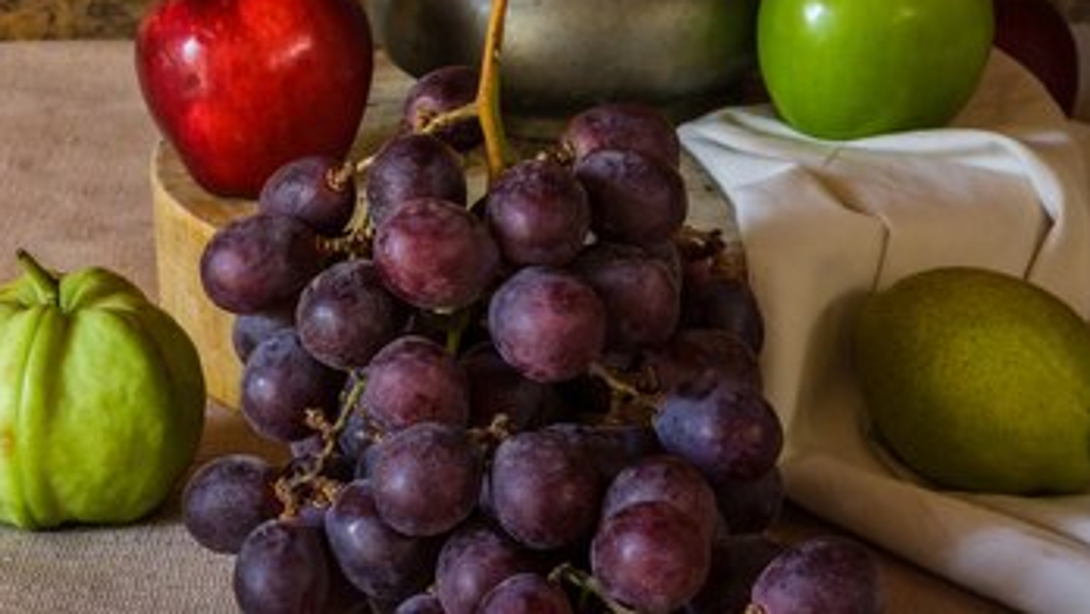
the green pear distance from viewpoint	101.1 cm
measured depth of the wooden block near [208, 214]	110.4 cm
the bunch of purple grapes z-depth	90.8 cm
